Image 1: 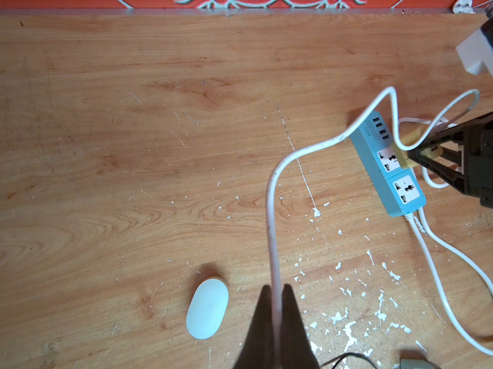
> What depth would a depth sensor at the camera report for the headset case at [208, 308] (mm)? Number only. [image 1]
238
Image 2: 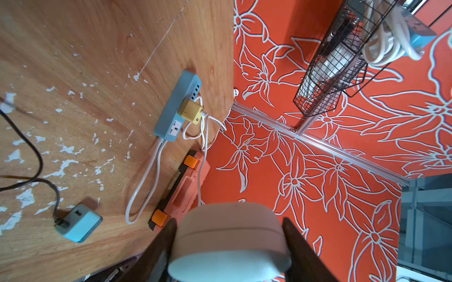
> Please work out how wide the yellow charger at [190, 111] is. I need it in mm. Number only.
52
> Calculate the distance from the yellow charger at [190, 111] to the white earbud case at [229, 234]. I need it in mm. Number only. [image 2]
308
